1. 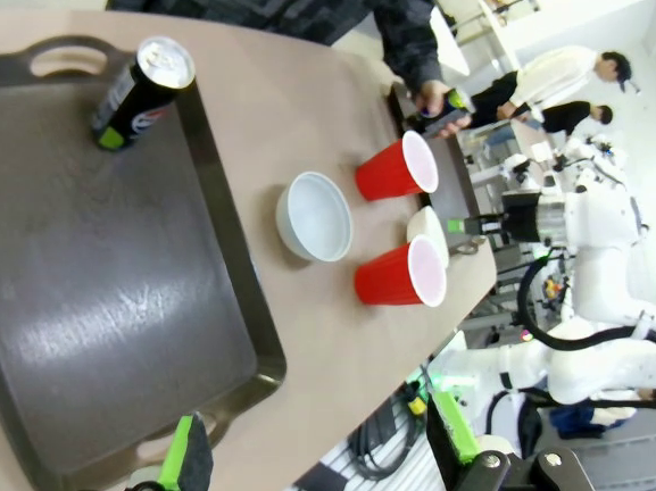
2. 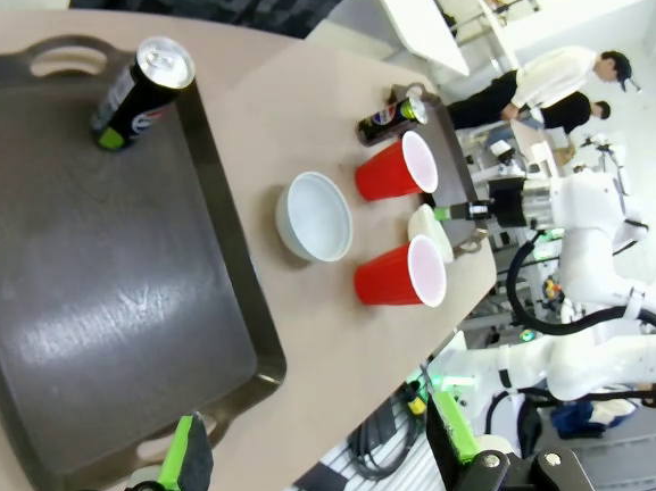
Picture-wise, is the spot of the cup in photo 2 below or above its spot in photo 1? below
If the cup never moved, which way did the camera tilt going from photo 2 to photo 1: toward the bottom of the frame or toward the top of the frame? toward the bottom of the frame
